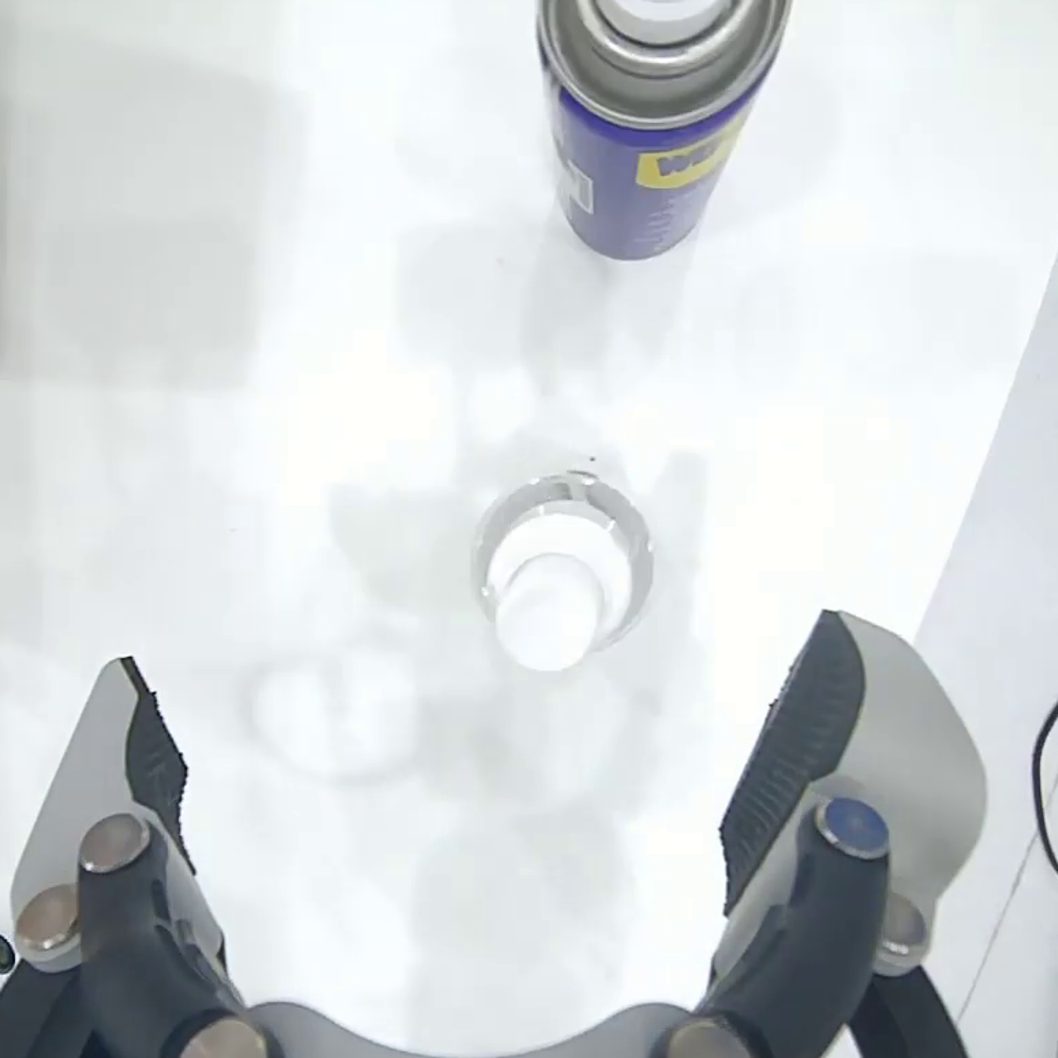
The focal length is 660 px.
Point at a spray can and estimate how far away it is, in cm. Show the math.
Position in the image: (661, 77)
Edges: (542, 66), (771, 66)
Size in the image = 771 - 542 = 229 px
Physical size ≈ 3.8 cm
Distance from the camera = focal length × physical size / size in the image = 660 × 3.8 / 229 = 11.0 cm
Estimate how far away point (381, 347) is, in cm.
21.2
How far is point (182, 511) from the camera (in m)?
0.242
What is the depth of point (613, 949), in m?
0.262
